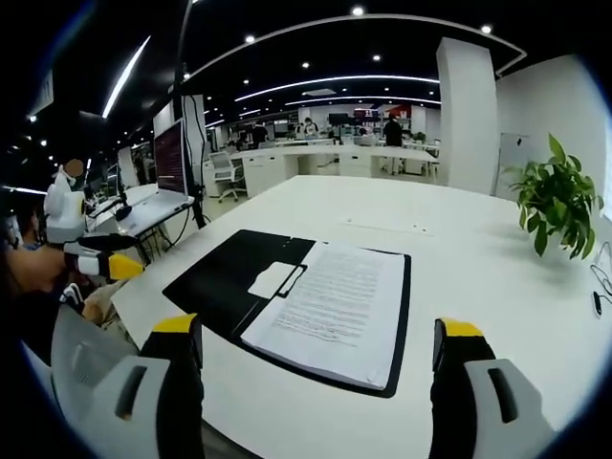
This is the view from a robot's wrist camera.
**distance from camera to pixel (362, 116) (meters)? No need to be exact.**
~4.3 m.

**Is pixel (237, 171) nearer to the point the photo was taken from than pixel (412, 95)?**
Yes.

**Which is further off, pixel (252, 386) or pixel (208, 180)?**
Pixel (208, 180).

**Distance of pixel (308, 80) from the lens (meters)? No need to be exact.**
~4.1 m.

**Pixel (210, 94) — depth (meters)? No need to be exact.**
~4.0 m.

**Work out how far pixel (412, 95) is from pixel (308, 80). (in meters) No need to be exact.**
~3.3 m.

